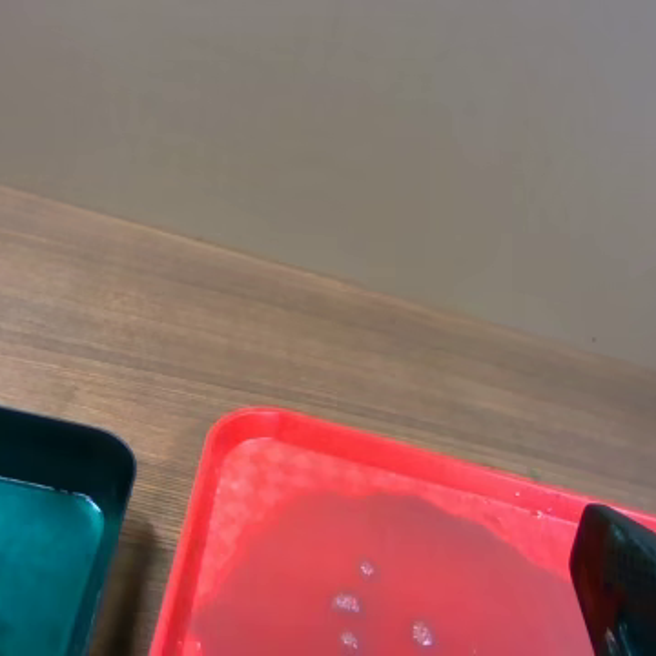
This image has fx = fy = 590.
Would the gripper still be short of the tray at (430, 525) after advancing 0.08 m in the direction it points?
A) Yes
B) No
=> A) Yes
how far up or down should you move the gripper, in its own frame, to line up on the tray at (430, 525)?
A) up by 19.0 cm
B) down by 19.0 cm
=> B) down by 19.0 cm
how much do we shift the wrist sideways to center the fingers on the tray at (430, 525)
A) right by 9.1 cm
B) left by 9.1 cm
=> A) right by 9.1 cm
